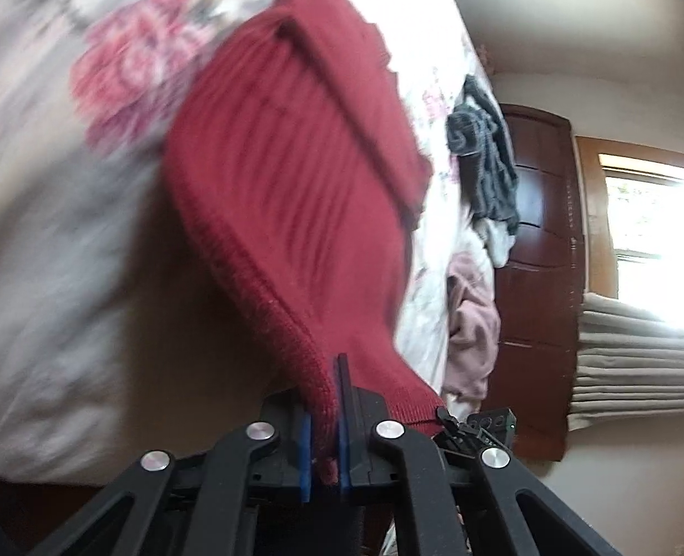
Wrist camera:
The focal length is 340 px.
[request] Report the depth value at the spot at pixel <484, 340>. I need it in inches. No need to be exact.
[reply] 38 in
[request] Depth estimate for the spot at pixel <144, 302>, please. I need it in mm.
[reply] 183 mm
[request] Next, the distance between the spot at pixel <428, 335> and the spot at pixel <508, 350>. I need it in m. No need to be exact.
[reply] 0.67 m
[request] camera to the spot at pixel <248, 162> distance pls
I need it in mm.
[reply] 253 mm
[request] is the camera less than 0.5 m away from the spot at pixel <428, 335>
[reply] nope
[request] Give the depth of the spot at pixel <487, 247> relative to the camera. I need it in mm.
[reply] 1171 mm
